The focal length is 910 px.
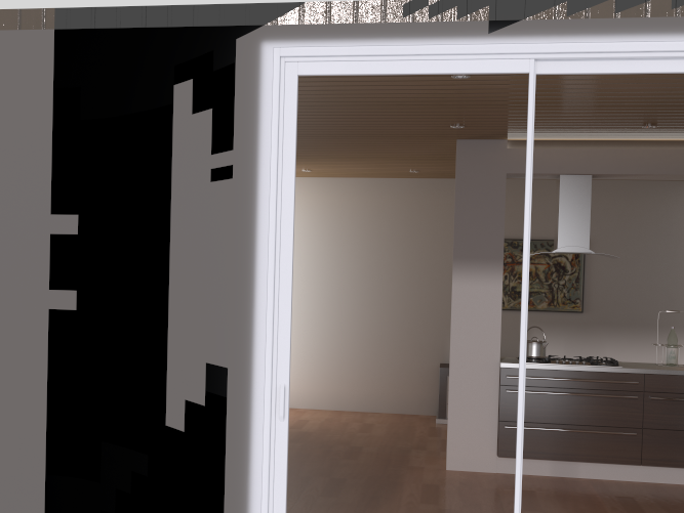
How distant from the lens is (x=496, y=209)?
24.4 ft

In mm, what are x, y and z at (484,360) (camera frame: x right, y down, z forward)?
(1154, 850, 7425)

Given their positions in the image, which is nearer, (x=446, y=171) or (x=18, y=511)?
(x=18, y=511)

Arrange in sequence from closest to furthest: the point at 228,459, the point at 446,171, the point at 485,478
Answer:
the point at 228,459
the point at 485,478
the point at 446,171

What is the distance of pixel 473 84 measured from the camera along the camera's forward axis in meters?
5.37

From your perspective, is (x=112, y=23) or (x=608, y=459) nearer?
(x=112, y=23)

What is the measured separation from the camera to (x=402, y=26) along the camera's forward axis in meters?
4.10

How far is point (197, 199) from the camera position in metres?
4.18

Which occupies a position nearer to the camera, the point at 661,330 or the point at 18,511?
the point at 18,511

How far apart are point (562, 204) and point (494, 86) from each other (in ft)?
7.52

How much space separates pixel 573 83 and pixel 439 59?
4.90ft

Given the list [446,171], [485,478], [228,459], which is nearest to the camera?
[228,459]

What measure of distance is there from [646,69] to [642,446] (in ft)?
13.3

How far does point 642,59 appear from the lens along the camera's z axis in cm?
403

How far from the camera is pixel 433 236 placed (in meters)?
10.4

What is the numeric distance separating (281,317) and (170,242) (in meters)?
0.63

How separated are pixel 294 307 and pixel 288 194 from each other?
21.3ft

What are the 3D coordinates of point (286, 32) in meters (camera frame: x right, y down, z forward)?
(-0.25, -1.01, 4.16)

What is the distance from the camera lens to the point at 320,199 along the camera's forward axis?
10.6 m

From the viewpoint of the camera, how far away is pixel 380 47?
411cm

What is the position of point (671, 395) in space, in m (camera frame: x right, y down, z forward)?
(2.55, 1.09, 7.18)

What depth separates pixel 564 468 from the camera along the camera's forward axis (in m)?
7.33

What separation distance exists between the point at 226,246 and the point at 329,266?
6403 mm
